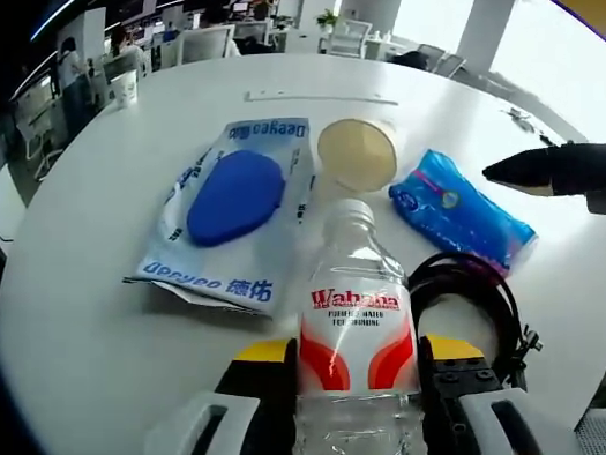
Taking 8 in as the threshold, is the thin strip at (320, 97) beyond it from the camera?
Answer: Yes.
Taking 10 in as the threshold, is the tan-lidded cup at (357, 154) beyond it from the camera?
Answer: No.
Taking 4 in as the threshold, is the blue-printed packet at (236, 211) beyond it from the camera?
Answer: Yes.
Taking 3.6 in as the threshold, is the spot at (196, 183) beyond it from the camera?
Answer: Yes.
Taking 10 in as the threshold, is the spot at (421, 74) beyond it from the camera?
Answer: Yes.
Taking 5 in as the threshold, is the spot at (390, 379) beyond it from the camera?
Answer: No.
